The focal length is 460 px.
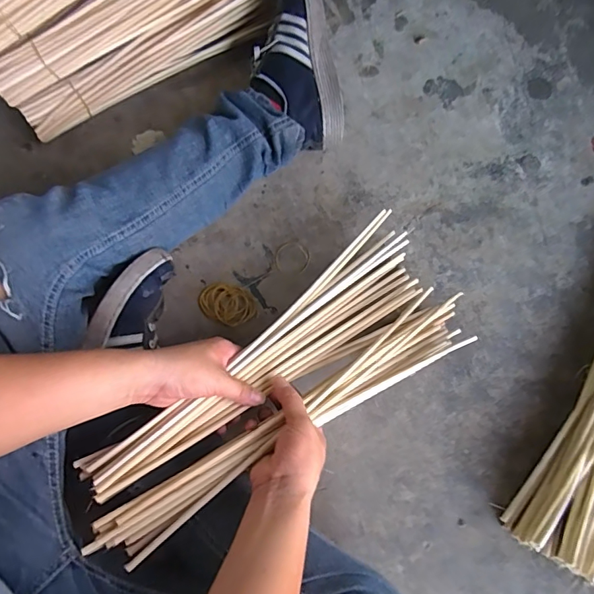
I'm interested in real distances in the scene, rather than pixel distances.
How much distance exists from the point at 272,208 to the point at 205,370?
11.21 inches

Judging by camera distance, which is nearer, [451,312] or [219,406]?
[219,406]

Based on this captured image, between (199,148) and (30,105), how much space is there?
0.267 m

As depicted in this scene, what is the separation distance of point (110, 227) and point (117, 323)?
0.354ft

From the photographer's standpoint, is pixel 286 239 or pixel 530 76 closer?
pixel 286 239

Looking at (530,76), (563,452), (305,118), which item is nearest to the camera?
(563,452)

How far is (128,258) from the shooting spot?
0.531m

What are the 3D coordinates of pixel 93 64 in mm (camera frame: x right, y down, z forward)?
(-292, -334, 653)

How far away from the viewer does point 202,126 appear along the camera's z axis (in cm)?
58.0

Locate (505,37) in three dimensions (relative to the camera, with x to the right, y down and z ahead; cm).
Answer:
(33.3, -41.3, 72.5)

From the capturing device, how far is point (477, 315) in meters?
0.612

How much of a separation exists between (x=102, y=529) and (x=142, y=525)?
0.035 meters

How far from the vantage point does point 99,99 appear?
2.205 ft

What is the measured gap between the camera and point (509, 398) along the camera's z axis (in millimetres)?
582

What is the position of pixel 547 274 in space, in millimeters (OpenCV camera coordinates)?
(344, -30, 624)

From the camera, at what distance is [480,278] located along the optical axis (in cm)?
62.6

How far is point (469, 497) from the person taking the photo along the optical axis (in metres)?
0.550

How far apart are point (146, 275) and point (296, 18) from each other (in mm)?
399

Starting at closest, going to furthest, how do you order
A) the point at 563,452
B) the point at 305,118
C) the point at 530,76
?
the point at 563,452
the point at 305,118
the point at 530,76

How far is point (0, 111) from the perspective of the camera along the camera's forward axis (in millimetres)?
689

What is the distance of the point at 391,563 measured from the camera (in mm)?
533

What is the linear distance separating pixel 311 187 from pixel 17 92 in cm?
42.6
